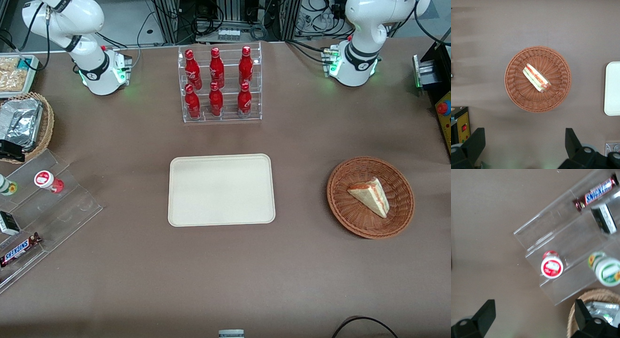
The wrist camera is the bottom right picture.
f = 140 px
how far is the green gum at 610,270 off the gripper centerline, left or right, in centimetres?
14.2 cm to the right
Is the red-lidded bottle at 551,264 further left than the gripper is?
No
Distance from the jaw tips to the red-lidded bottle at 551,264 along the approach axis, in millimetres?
Approximately 179 mm
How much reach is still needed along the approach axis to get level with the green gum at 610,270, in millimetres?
Approximately 116 mm
